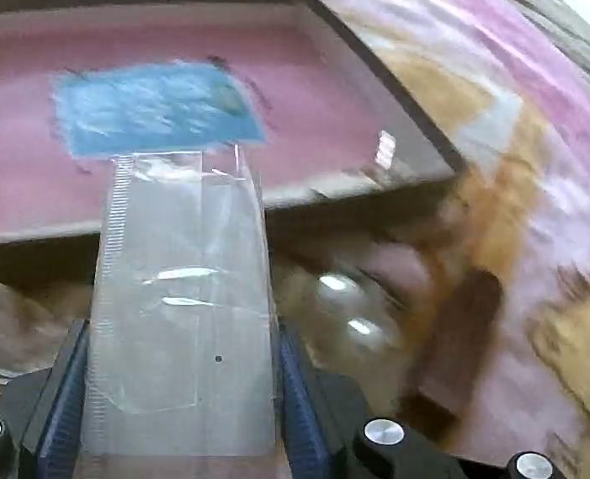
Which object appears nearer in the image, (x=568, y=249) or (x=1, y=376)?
(x=1, y=376)

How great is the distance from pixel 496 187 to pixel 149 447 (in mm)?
344

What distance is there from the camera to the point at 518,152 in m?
0.417

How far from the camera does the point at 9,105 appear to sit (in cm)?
27.3

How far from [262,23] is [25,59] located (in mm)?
200

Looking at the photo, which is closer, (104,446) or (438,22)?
(104,446)

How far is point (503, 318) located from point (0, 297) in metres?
0.264

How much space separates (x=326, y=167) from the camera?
0.319m

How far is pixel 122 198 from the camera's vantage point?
12.0cm

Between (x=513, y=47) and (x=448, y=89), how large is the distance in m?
0.205

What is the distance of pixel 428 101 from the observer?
421 millimetres

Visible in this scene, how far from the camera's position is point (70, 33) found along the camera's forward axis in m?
0.335

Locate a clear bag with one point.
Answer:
(185, 313)

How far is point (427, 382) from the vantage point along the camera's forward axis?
0.221m

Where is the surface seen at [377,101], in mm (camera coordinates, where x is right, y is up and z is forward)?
(62, 98, 366)

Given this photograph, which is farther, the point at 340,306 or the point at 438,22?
the point at 438,22

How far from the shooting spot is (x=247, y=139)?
12.40 inches

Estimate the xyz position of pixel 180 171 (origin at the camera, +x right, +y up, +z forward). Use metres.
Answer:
(-0.029, 0.017, 0.128)
